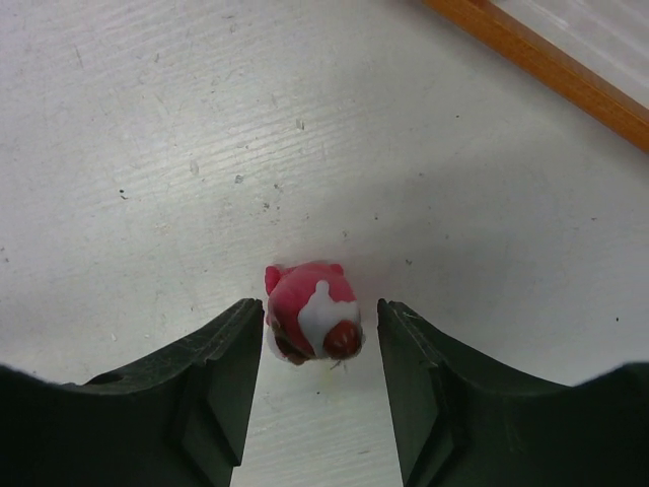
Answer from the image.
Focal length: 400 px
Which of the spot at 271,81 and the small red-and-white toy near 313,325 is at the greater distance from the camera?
The spot at 271,81
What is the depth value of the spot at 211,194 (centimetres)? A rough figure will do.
18 cm
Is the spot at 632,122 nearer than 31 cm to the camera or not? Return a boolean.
True
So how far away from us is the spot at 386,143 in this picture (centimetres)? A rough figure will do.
18 cm
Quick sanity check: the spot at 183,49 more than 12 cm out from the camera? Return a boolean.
True
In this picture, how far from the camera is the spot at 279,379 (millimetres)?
195 mm
